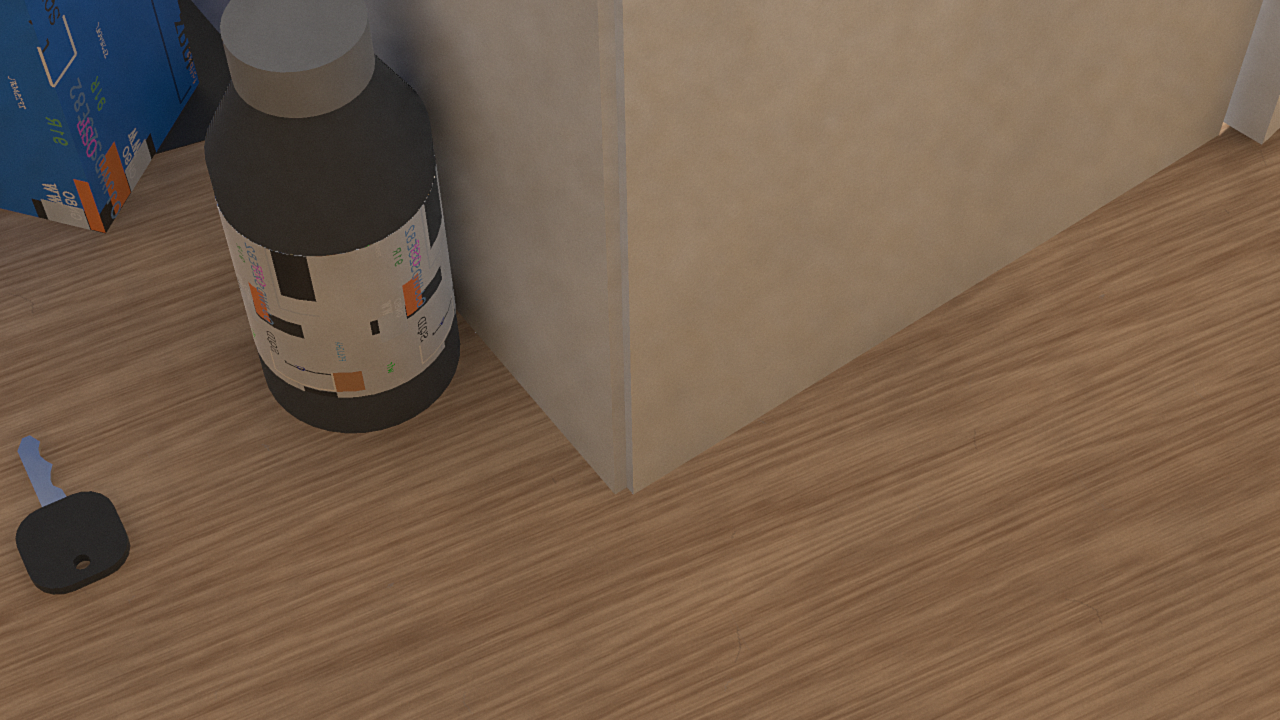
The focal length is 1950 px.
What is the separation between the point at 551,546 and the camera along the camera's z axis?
1.486 ft

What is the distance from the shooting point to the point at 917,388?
47.9 centimetres

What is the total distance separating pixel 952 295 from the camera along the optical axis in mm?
495

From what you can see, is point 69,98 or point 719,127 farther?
point 69,98

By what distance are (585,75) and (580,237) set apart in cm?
5.0

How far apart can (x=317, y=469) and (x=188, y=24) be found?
16.2 cm

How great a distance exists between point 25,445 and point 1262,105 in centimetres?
32.7

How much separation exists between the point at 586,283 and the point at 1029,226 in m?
0.14

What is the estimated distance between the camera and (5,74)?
1.539 feet

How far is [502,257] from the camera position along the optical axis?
0.45 metres

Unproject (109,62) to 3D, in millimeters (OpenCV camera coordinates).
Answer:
(-134, -75, 491)

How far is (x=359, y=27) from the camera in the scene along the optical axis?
396mm

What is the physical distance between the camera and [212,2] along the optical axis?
1.793 ft

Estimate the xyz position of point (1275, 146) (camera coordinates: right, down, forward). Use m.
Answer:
(0.172, -0.058, 0.527)

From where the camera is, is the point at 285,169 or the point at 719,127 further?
the point at 285,169

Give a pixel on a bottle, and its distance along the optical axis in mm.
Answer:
(332, 216), 410 mm

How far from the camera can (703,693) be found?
0.43m
